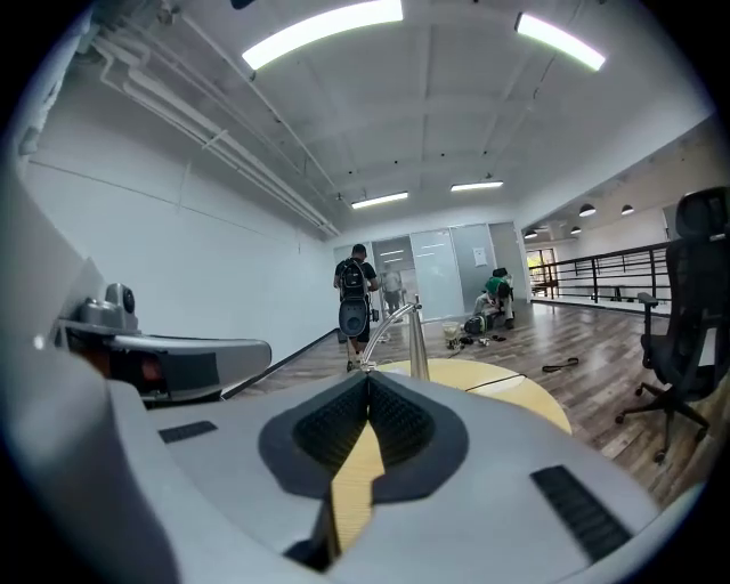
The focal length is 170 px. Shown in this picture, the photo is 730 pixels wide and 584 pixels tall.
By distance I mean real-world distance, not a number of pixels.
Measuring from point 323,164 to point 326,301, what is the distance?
337.4 cm

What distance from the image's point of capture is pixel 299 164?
3037 mm

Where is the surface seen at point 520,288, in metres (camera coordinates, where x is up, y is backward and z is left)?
(-0.022, -3.896, -4.361)

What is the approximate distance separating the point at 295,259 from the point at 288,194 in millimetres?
1378

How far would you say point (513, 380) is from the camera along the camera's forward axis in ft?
1.139

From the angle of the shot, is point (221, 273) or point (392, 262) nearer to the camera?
point (221, 273)

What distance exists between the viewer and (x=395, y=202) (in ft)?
15.405

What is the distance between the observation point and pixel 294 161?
2.912 metres

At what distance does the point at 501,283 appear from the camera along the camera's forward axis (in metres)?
2.899

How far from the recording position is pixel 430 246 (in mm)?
4521

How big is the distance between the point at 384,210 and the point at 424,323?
3395 millimetres

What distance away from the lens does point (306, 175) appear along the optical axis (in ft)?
10.918

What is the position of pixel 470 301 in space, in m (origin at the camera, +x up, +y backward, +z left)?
(-0.393, -4.245, -2.831)

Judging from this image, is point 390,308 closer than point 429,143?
No

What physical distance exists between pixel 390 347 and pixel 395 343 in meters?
0.192

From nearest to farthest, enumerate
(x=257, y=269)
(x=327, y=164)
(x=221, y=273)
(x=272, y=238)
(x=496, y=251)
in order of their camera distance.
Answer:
(x=221, y=273), (x=257, y=269), (x=272, y=238), (x=327, y=164), (x=496, y=251)

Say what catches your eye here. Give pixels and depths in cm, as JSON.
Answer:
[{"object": "lamp", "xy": [419, 351], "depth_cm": 33.5}]

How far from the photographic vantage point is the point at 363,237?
4925 millimetres
